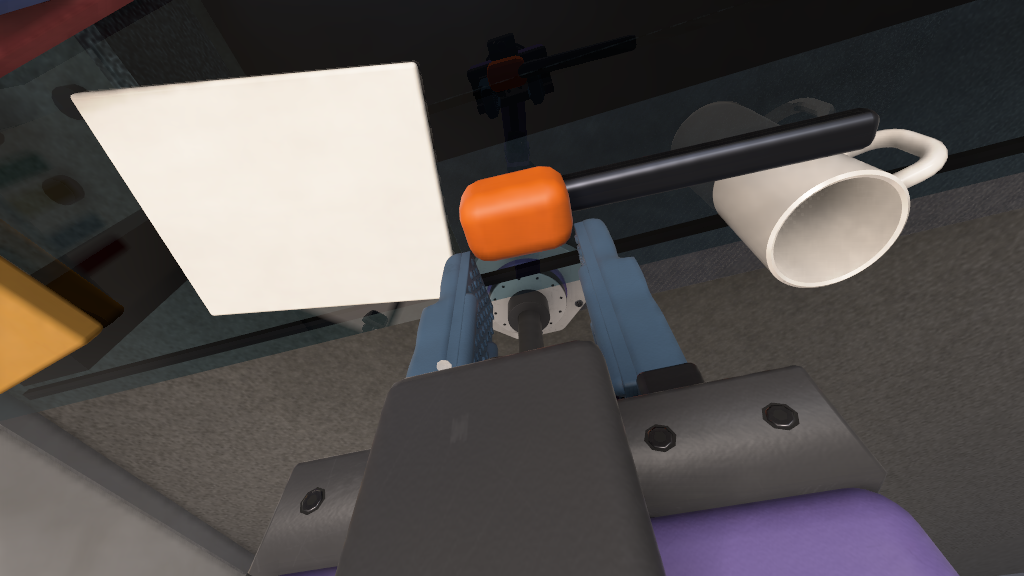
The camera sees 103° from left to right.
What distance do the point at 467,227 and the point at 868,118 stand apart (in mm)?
135

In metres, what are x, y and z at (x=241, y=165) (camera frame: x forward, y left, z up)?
(0.284, 0.187, 0.084)

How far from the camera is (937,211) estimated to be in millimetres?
1138

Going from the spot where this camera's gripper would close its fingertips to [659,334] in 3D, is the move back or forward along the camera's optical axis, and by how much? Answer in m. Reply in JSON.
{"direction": "back", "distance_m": 0.064}

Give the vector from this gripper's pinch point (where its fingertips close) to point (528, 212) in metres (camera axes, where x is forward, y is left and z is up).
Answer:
(-0.025, 0.002, 0.016)

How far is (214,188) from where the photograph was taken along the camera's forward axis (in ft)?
0.963

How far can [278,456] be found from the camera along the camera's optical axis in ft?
5.768

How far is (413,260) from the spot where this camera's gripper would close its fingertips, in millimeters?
195

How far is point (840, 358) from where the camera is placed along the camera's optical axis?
1480mm

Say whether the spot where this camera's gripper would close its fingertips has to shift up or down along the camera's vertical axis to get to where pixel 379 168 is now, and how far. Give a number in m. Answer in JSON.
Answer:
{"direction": "up", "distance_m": 0.075}

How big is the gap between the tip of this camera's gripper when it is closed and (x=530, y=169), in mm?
36

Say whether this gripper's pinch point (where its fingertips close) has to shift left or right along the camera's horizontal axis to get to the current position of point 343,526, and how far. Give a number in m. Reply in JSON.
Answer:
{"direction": "left", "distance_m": 0.035}

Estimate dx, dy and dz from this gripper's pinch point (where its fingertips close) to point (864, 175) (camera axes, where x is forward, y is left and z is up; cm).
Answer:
(5.8, -17.8, 5.1)

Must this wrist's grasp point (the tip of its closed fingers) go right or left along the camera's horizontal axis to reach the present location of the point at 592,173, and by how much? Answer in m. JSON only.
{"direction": "right", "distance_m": 0.021}

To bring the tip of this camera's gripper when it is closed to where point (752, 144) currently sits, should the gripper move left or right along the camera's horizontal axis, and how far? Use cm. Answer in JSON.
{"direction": "right", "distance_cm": 7.3}

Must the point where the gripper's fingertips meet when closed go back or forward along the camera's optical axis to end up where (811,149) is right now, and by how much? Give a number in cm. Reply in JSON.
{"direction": "back", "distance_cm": 2.0}

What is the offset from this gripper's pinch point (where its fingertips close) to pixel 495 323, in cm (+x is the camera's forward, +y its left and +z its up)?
(113.3, 5.9, -11.9)

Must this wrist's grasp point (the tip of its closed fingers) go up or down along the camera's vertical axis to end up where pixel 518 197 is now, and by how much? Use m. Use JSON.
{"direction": "up", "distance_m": 0.021}
